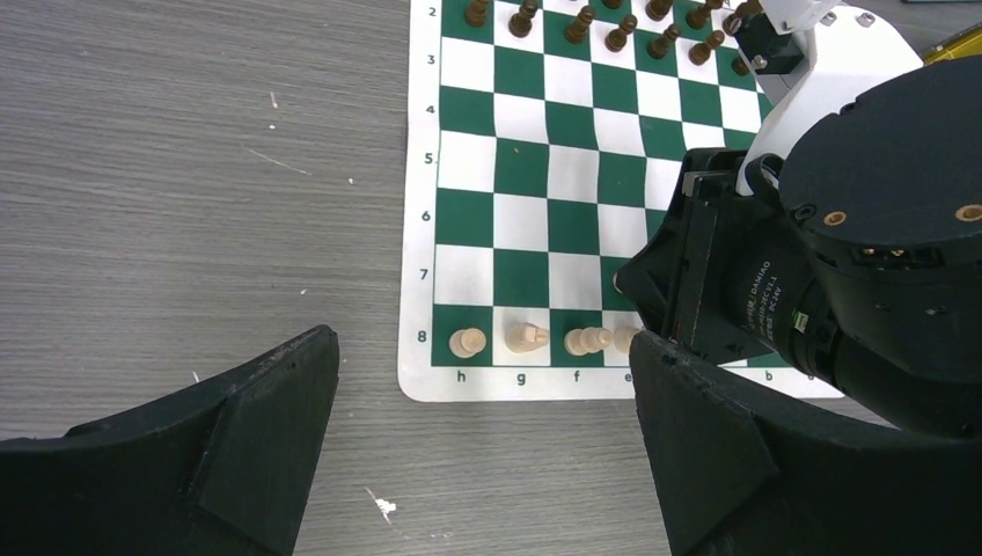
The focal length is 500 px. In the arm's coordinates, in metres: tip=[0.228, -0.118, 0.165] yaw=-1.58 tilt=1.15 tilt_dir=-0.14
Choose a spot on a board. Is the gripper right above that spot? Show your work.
Board: pixel (557, 124)
Going straight down, the gripper lands at: (412, 375)
Offset right in the picture ≈ 0.091 m
Offset up in the picture ≈ 0.172 m
Picture right, in the arm's axes = (cos(yaw), sin(yaw)) = (cos(-1.58), sin(-1.58)) = (-0.009, -1.000)
Picture up, in the arm's axes = (-sin(yaw), cos(yaw)) = (1.000, -0.009)
Move = offset right × picture right + offset up × picture up = 0.091 × (-0.009, -1.000) + 0.172 × (1.000, -0.009) = (0.171, -0.093) m
New position = tip + move = (0.228, -0.118) + (0.171, -0.093) = (0.399, -0.211) m
Distance to move = √(0.171² + (-0.093)²) = 0.195 m
Lined up (within 0.02 m)? 0.195 ≥ 0.02, so no
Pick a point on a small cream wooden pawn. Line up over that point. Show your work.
Small cream wooden pawn: pixel (584, 341)
Going straight down, the gripper lands at: (412, 375)
Offset right in the picture ≈ 0.095 m
Offset up in the picture ≈ 0.020 m
Picture right, in the arm's axes = (cos(yaw), sin(yaw)) = (cos(-1.58), sin(-1.58)) = (-0.009, -1.000)
Picture up, in the arm's axes = (-sin(yaw), cos(yaw)) = (1.000, -0.009)
Move = offset right × picture right + offset up × picture up = 0.095 × (-0.009, -1.000) + 0.020 × (1.000, -0.009) = (0.019, -0.095) m
New position = tip + move = (0.228, -0.118) + (0.019, -0.095) = (0.247, -0.213) m
Distance to move = √(0.019² + (-0.095)²) = 0.097 m
Lined up already (within 0.02 m)? 0.097 ≥ 0.02, so no
